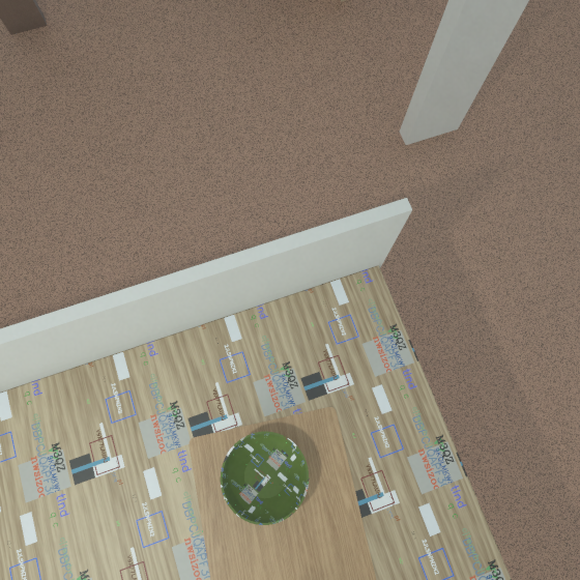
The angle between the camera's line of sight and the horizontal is 73 degrees.
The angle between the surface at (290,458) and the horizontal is 47 degrees.
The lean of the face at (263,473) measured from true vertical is 90 degrees.
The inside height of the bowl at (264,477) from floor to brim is 4 cm.
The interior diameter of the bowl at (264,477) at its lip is 13 cm.
